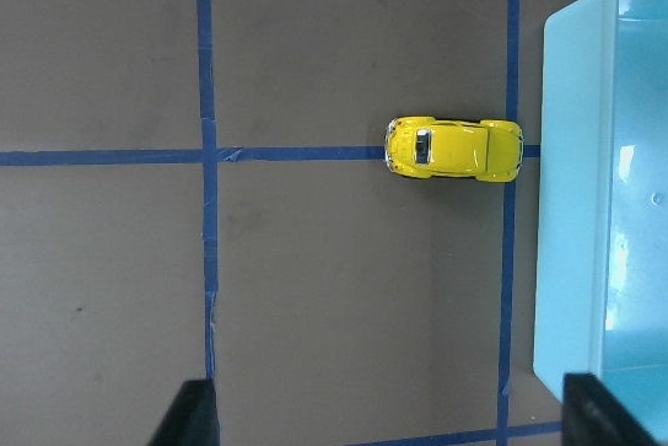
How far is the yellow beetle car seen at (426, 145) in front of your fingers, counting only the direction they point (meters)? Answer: 0.26
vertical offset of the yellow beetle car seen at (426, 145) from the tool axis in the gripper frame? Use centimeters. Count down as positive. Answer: -6
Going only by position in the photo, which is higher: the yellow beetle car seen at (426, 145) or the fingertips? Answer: the yellow beetle car seen at (426, 145)
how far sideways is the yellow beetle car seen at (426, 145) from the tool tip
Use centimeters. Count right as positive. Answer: +5
